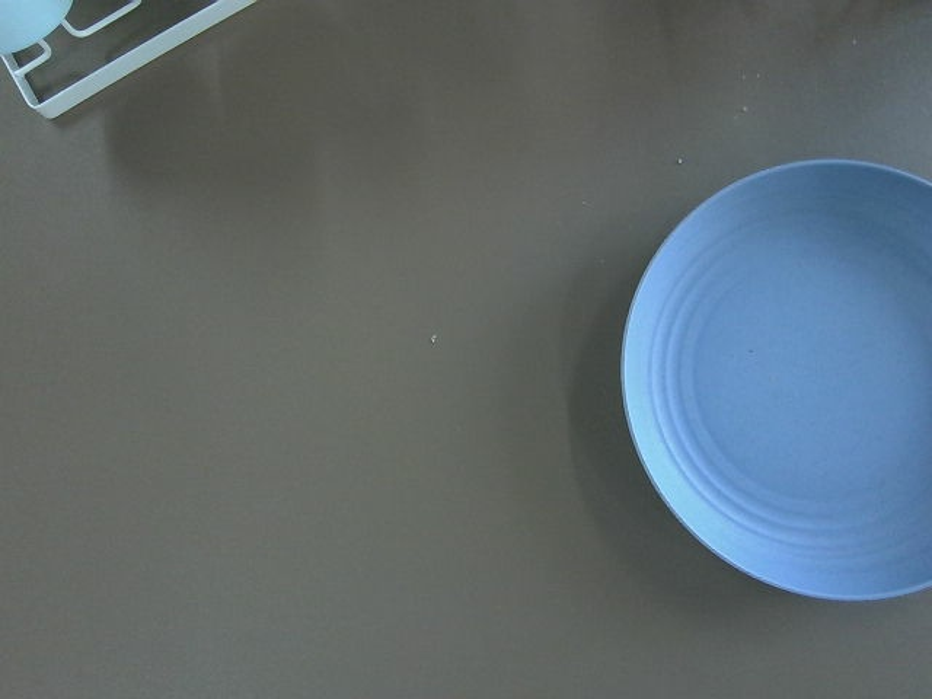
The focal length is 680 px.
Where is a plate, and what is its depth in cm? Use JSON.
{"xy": [794, 379], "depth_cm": 36.7}
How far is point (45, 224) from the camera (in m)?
0.39
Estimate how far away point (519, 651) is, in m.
0.36
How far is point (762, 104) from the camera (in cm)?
38.9
